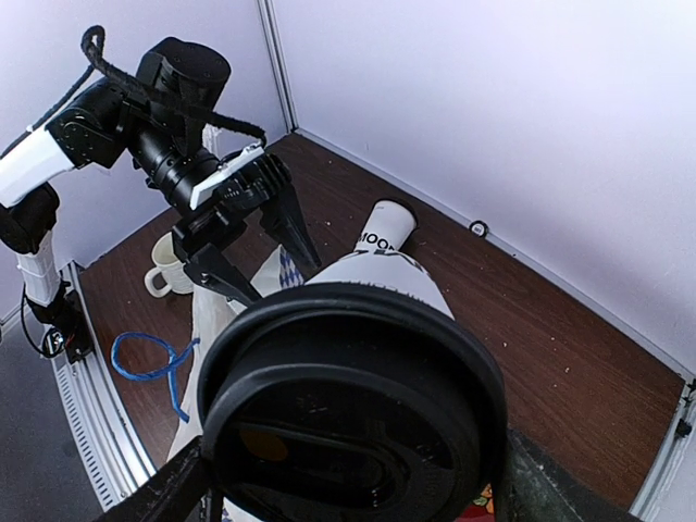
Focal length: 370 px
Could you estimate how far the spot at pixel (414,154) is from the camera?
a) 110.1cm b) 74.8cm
b
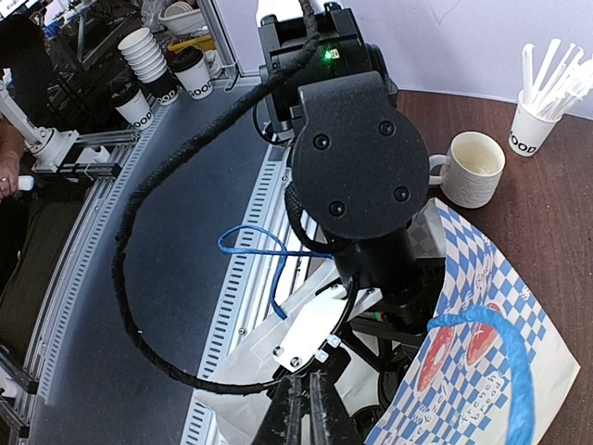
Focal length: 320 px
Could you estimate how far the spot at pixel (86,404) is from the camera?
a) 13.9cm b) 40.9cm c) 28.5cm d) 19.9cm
b
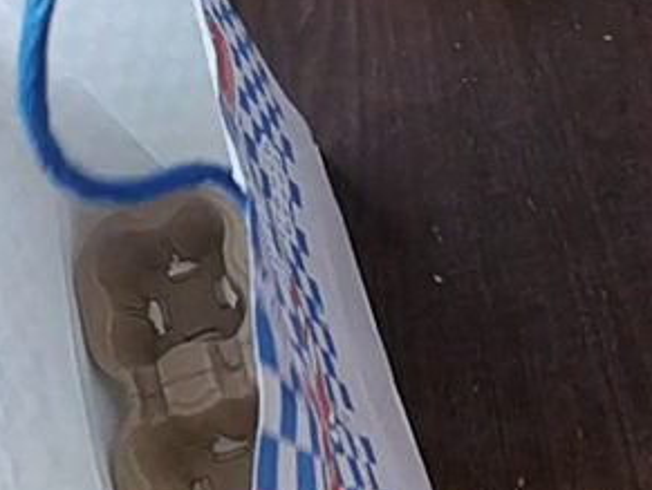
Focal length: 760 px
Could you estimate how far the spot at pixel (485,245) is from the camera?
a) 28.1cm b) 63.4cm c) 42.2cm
c
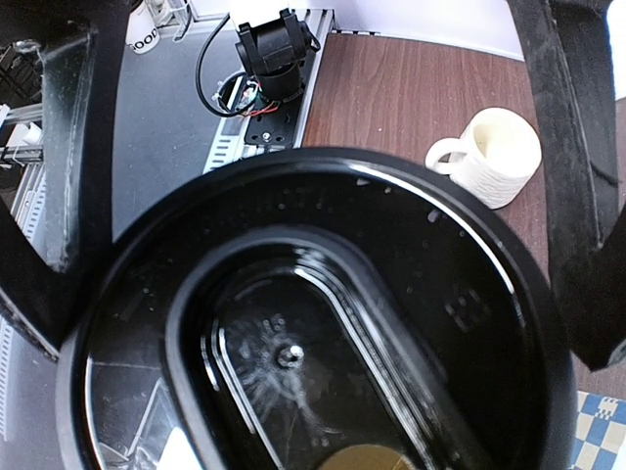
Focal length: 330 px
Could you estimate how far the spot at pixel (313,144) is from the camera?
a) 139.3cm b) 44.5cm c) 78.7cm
b
